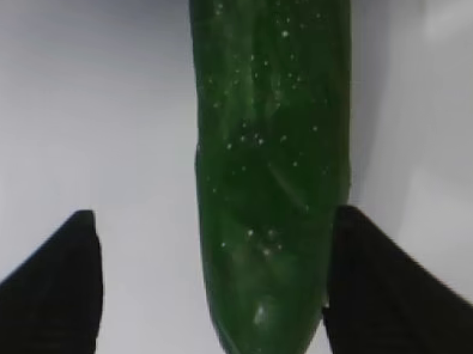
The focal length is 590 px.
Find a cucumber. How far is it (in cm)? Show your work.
Pixel: (267, 99)
Edge pixels: (198, 122), (349, 108)
Apparent size = √((349 − 198)² + (122 − 108)²) = 152 px
Real size ≈ 4.0 cm
Depth = focal length × real size ÷ apparent size = 590 × 4.0 ÷ 152 = 15.5 cm
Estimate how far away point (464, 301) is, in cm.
8.4
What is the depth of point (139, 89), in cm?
19.0
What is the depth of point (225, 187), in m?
0.153
